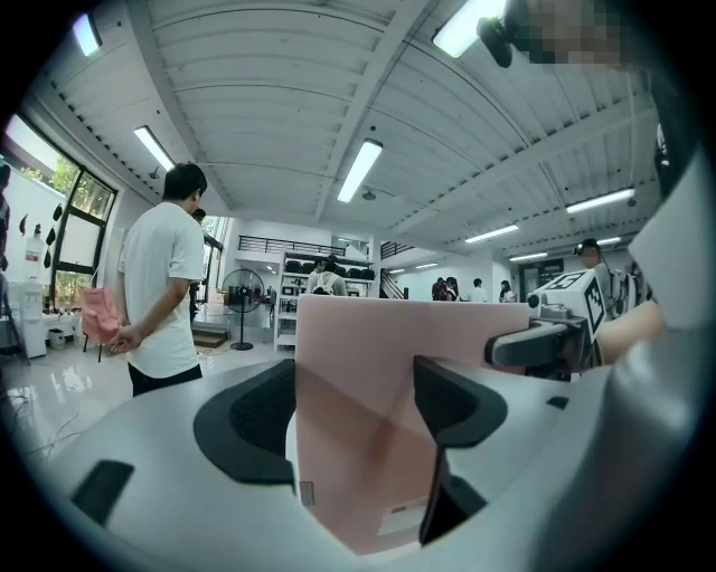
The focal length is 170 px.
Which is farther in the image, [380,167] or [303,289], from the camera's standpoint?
[303,289]

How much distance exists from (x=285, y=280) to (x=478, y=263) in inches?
198.87

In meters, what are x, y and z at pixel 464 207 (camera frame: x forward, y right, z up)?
(2.720, 2.080, 1.373)

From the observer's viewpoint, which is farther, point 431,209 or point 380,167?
point 431,209

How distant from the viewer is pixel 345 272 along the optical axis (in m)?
3.338

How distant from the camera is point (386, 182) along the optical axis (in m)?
2.404

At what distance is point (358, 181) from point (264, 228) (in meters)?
5.631

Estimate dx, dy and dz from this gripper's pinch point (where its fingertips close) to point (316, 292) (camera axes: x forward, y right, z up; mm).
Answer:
(1798, -456, -93)

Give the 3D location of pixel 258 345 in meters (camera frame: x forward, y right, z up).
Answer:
(2.821, -1.814, -1.260)

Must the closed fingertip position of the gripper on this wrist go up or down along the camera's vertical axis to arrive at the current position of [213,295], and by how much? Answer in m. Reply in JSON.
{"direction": "down", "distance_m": 0.509}

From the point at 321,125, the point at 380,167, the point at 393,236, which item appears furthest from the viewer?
the point at 393,236

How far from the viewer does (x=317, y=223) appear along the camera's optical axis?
142.13 inches

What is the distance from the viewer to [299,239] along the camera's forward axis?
6658 mm

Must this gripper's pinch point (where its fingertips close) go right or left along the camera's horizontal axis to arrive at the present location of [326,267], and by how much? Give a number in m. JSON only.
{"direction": "left", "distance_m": 0.376}

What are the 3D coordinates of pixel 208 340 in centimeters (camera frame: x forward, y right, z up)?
(232.4, -257.7, -107.5)

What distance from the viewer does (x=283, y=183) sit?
2463 millimetres

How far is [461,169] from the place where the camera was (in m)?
1.856

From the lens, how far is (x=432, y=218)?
3322 mm

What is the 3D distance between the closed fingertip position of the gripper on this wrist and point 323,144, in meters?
2.343

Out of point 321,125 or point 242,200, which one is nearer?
point 321,125

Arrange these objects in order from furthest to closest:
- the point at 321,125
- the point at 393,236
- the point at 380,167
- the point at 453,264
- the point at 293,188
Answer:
the point at 453,264 → the point at 393,236 → the point at 293,188 → the point at 380,167 → the point at 321,125

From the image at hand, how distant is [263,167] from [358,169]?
146.1 centimetres

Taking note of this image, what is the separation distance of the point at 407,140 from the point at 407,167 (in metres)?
0.466

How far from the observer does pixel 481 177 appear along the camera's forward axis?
182.2 centimetres

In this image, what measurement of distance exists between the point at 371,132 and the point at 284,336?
3.546 metres

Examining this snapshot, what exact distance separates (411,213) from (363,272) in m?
1.601

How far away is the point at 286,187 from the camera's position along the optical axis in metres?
2.562
